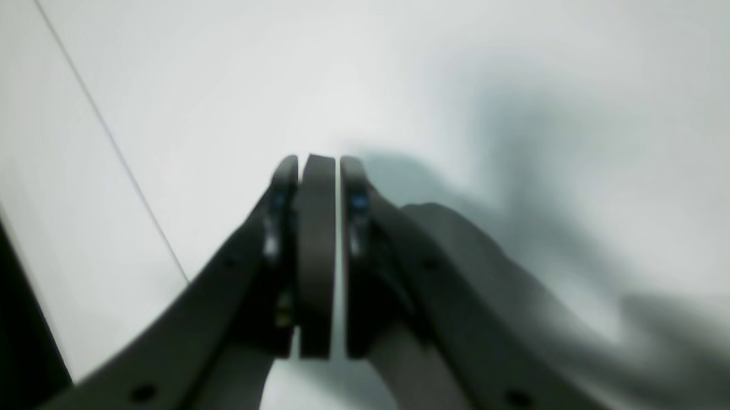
Tell me the distance from the viewpoint to the spot at <659, 256>.
[a] 14 cm
[b] 7 cm
[a] 14 cm
distance from camera to the spot at <582, 89>?
[a] 2 cm
[b] 3 cm
[c] 7 cm
[d] 15 cm
[d] 15 cm
Does the camera see the spot at <148, 348> from a shorter distance than the spot at <514, 189>?
[a] Yes
[b] No
[a] Yes
Distance of the spot at <114, 105> from the lens?
[a] 7 cm
[b] 20 cm
[c] 12 cm
[b] 20 cm
What's the distance to the spot at <44, 142> from the camera position?
[a] 21 cm
[b] 11 cm
[a] 21 cm
What is the depth value of the spot at <30, 101>?
[a] 21 cm
[b] 45 cm
[c] 10 cm
[d] 94 cm
[a] 21 cm
